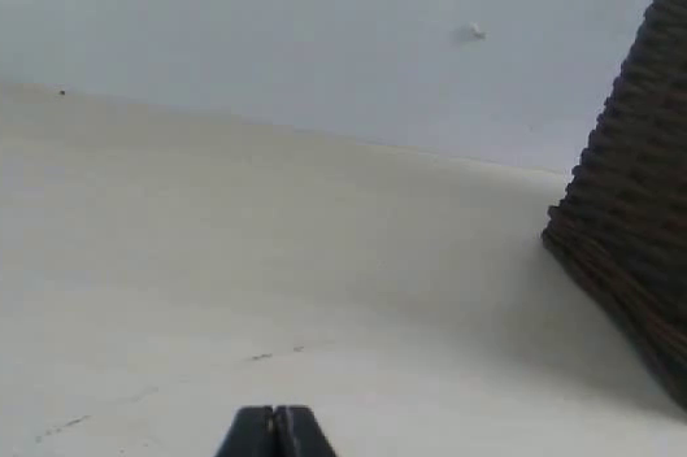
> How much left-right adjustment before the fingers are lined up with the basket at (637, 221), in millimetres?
257 mm to the right.
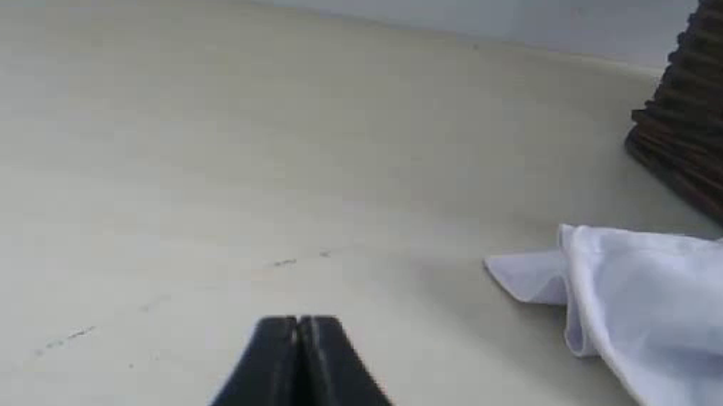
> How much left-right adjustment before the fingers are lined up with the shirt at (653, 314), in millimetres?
168 mm to the right.
